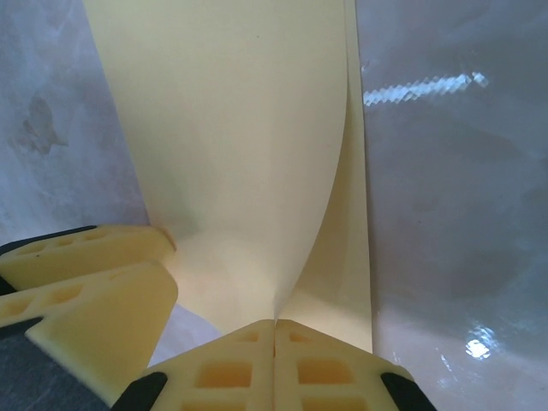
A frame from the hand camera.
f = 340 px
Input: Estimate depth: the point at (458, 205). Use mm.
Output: 73 millimetres
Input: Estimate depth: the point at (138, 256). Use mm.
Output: 132 millimetres
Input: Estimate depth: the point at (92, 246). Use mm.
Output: 124 millimetres
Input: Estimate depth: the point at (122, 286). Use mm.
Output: 103 millimetres
